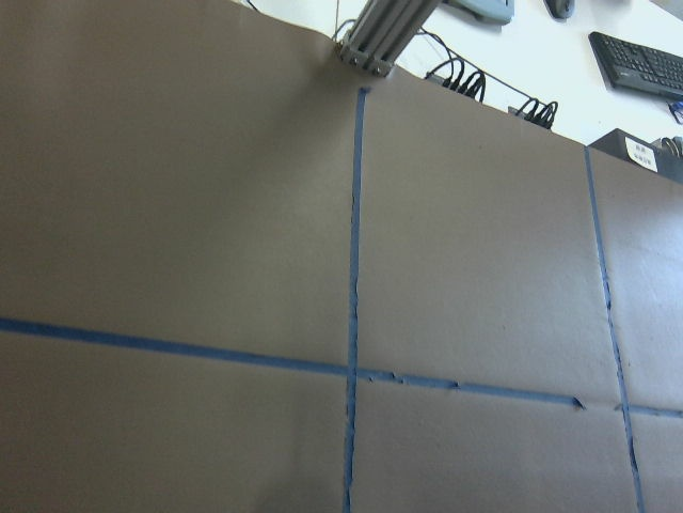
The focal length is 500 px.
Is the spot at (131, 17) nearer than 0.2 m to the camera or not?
No.

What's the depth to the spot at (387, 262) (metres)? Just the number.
0.557

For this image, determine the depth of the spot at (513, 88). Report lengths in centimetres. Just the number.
93.3

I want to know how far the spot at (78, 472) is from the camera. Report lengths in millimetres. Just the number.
371

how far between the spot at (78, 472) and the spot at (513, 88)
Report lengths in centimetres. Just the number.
90.5

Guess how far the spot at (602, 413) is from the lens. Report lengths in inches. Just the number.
24.5

